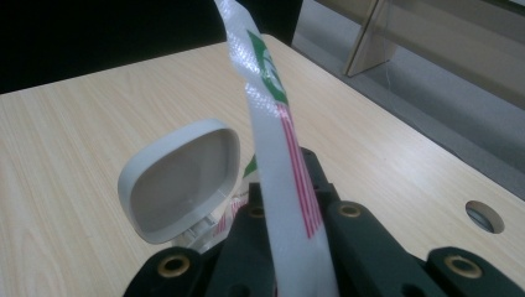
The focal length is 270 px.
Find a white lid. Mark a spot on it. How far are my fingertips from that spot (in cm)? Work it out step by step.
Where the fingertips would meet: at (283, 164), depth ≈ 11.2 cm
White lid: at (177, 178), depth ≈ 14.9 cm
Forward = object depth - fingertip depth = 14.9 - 11.2 = 3.7 cm
Right of the fingertips ≈ -5.5 cm
Down from the fingertips ≈ 1.0 cm
Straight-line distance = √(forward² + right² + down²) = √(3.7² + (-5.5)² + 1.0²) = 6.7 cm
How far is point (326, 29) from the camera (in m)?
2.31
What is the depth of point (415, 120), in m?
1.72
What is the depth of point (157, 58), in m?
0.49
